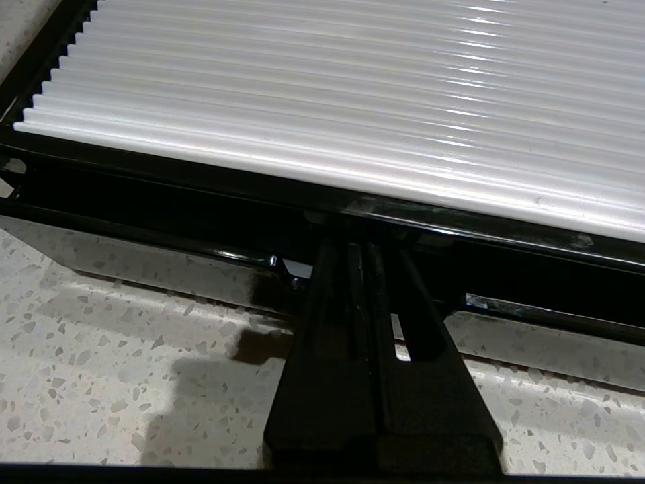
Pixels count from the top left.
Question: Give the depth of the spot at pixel (348, 170) relative to the camera. Answer in mm. Tell me briefly.
Answer: The spot at pixel (348, 170) sits about 104mm away.

Question: The spot at pixel (503, 181) — depth in mm? Tell me briefly.
Answer: Maybe 102mm.

Question: What's nearer the camera in this picture, the spot at pixel (198, 173) or the spot at pixel (552, 373)? Tell me briefly.
Answer: Should be the spot at pixel (198, 173).

Question: Estimate how far from the lens the spot at pixel (400, 171) is. Answer in mm. Tell me briefly.
Answer: The camera is 104mm from the spot at pixel (400, 171).

Question: Is distance camera to the spot at pixel (143, 351) smaller than 400mm?
Answer: yes

